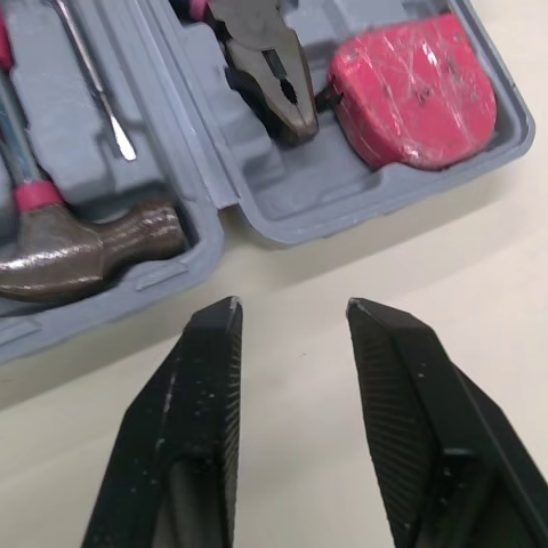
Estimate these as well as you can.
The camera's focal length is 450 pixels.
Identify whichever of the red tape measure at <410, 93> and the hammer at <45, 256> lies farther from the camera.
red tape measure
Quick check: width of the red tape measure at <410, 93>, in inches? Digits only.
2.4
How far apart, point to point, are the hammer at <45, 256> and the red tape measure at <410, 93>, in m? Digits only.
0.132
